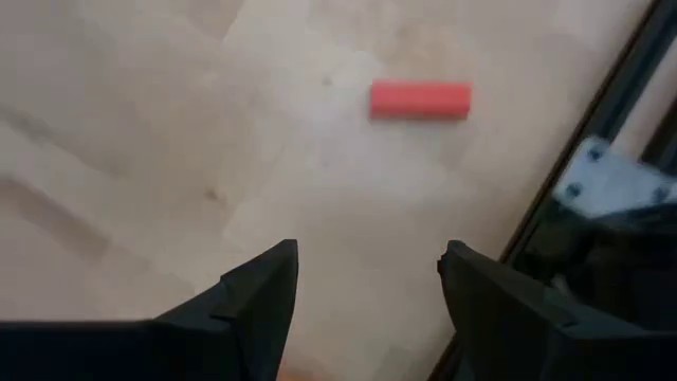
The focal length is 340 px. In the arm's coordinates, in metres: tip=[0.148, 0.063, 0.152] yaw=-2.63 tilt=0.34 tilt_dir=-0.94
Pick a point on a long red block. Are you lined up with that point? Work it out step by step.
Long red block: at (407, 100)
Where the gripper would land: (363, 212)
Gap right in the picture: about 0.035 m
Gap up in the picture: about 0.089 m
Picture right, in the arm's axes = (cos(yaw), sin(yaw)) = (cos(-2.63), sin(-2.63)) = (-0.872, -0.490)
Picture up, in the arm's axes = (-sin(yaw), cos(yaw)) = (0.490, -0.872)
Move = gap right * picture right + gap up * picture up = 0.035 * (-0.872, -0.490) + 0.089 * (0.490, -0.872) = (0.013, -0.095) m
New position = tip + move = (0.148, 0.063) + (0.013, -0.095) = (0.161, -0.032) m
Length of the move = sqrt(0.013^2 + (-0.095)^2) = 0.096 m
Lined up (within 0.02 m)? 0.096 >= 0.02, so no
